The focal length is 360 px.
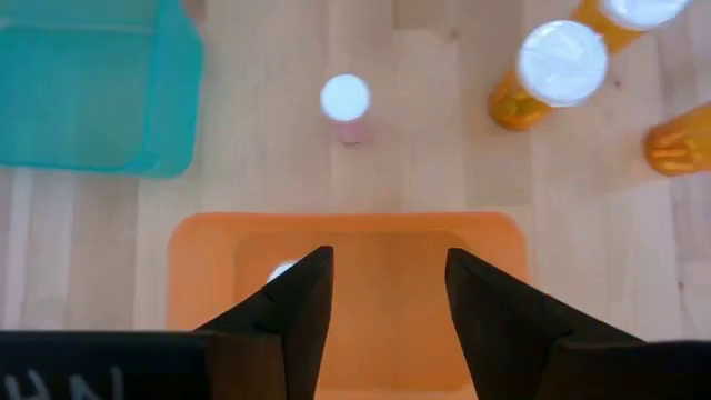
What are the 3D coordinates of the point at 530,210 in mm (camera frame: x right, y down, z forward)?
(121, 5, 253)

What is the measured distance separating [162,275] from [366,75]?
0.679ft

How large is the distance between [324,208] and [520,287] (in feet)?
0.623

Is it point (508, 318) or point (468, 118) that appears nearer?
point (508, 318)

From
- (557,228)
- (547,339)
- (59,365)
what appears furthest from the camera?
(557,228)

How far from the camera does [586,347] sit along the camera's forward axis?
0.165 ft

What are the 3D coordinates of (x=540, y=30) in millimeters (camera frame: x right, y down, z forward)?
(99, -95, 195)

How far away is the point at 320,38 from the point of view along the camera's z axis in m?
0.270

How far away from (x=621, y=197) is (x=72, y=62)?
0.418 m

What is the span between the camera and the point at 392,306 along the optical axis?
0.817 ft

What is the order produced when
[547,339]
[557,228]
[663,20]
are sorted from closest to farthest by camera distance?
[547,339], [663,20], [557,228]

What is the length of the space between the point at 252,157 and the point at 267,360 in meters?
0.229

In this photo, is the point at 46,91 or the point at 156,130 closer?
the point at 156,130

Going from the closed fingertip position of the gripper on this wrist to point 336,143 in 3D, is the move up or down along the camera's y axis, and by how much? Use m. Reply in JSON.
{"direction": "up", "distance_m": 0.063}

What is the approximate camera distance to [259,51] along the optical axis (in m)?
0.270

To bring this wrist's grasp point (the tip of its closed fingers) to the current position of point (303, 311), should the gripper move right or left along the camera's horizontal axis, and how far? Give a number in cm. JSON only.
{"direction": "left", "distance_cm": 2.1}

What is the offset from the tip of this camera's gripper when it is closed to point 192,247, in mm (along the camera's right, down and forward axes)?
(-103, 5, 92)

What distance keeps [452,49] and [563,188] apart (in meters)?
0.129

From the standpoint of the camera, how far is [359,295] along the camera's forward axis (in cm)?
25.0

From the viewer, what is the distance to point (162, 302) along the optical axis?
0.834 ft

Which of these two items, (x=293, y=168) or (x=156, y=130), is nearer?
(x=156, y=130)

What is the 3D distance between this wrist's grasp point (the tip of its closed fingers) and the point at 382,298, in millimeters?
148

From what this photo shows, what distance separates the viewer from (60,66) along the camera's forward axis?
272 millimetres

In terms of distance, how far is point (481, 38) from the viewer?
26.6cm

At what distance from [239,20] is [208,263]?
0.605 ft

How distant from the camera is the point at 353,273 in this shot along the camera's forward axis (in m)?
0.252

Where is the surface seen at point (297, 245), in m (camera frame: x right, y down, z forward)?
(-0.044, 0.029, 0.255)
